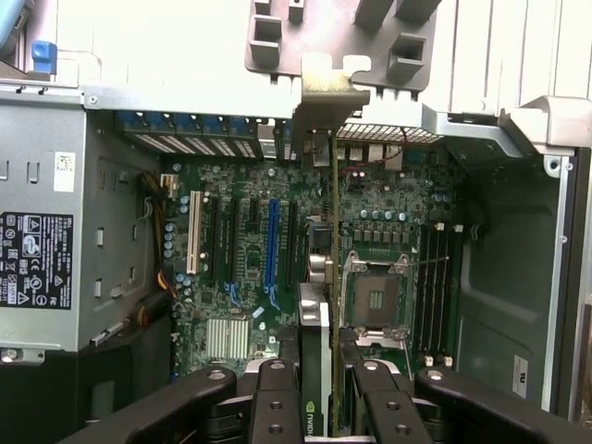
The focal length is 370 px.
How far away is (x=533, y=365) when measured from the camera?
0.27 meters

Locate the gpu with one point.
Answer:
[319, 361]

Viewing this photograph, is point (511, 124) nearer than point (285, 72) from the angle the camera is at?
Yes

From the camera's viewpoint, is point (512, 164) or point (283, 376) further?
point (512, 164)

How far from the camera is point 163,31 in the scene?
15.75 inches

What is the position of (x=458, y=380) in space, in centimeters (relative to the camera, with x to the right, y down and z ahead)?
(4.5, 4.2, 9.9)

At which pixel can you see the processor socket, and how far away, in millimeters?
[375, 301], 392 millimeters

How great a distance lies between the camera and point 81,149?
0.788 feet

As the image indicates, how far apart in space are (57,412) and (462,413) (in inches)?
10.45

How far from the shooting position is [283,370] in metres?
0.11

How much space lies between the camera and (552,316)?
0.819ft

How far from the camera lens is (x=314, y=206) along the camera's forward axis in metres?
0.39

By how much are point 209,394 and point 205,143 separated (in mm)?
255

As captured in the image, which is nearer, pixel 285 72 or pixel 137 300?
pixel 137 300

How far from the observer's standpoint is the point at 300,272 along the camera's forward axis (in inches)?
15.30

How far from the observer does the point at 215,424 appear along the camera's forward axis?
95 mm

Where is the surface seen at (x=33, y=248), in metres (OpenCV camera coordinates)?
(-0.175, 0.015, 0.241)

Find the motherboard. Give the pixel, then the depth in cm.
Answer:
(388,213), 38.8 cm

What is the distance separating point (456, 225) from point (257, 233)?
0.21m

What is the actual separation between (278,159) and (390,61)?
163 mm
